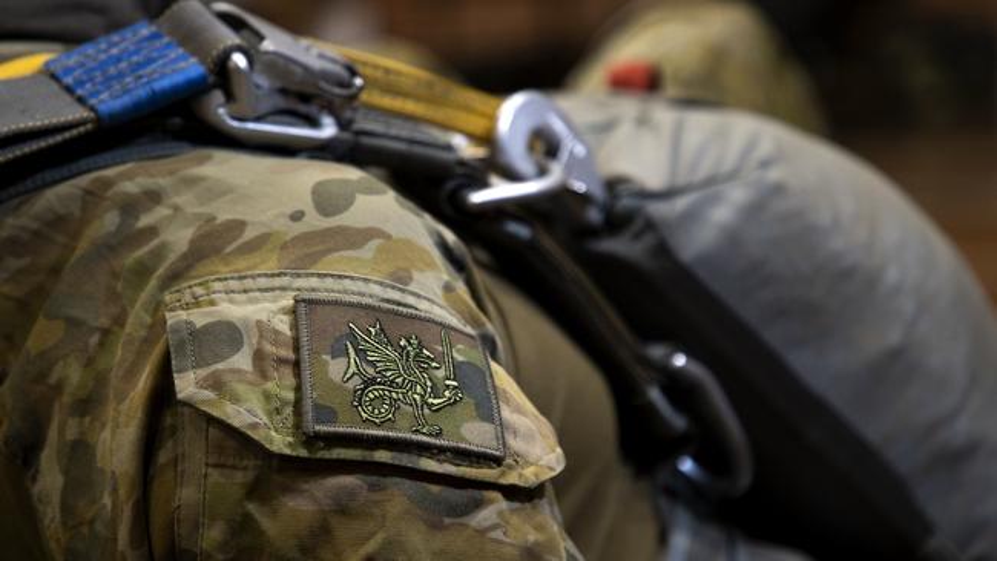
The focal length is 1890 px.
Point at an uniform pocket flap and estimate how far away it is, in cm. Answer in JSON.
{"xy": [353, 376], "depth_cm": 68.7}
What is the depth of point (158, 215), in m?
0.74
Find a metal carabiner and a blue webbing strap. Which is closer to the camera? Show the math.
Metal carabiner: pixel (534, 166), depth ~ 92.6 cm
Blue webbing strap: pixel (129, 72), depth ~ 78.1 cm
Compare the depths: 78.1 < 92.6
Closer to the camera: blue webbing strap
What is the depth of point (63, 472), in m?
0.71
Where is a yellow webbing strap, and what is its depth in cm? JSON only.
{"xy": [422, 95], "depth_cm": 90.5}
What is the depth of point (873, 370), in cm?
98.4
